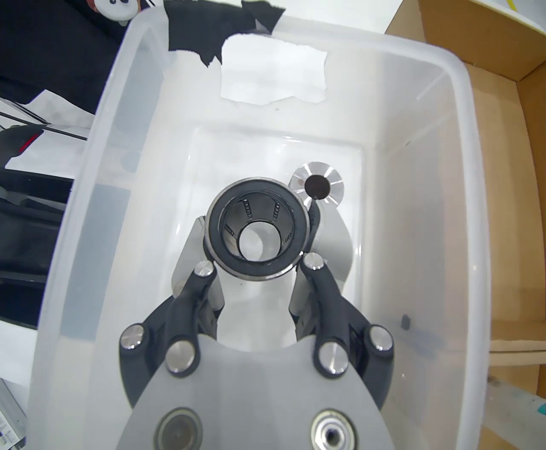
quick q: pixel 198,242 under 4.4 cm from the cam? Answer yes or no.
no
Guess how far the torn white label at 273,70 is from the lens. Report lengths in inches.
5.3 in
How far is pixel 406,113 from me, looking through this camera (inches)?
5.7 in
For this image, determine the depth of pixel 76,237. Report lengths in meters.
0.084 m
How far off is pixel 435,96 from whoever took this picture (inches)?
4.7 in
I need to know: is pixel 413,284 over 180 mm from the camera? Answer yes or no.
no
